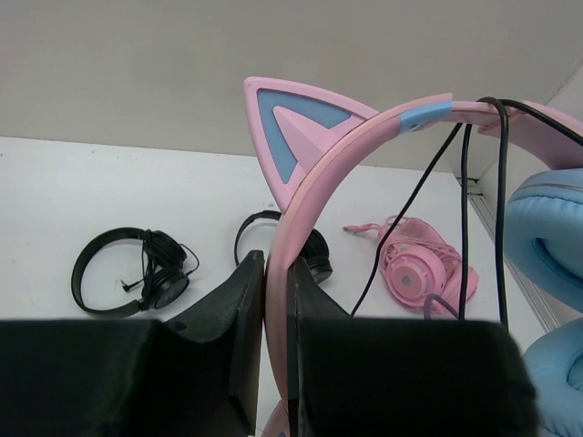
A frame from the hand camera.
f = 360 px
Quick one: depth of point 314,43? Roughly is fine. Tell me briefly.
=> Roughly 613 mm.
Quick one: depth of point 236,106? Roughly is fine. Tell me briefly.
=> Roughly 696 mm.
Quick one: depth of point 333,160? Roughly is fine. Tell me briefly.
=> Roughly 131 mm.
Quick one: depth of point 421,18? Roughly is fine. Tell me briefly.
=> Roughly 601 mm.
Quick one: depth of point 156,127? Roughly is fine. Tell me briefly.
=> Roughly 708 mm.
Quick one: depth of point 106,157? Roughly is fine. Tell me briefly.
=> Roughly 707 mm.
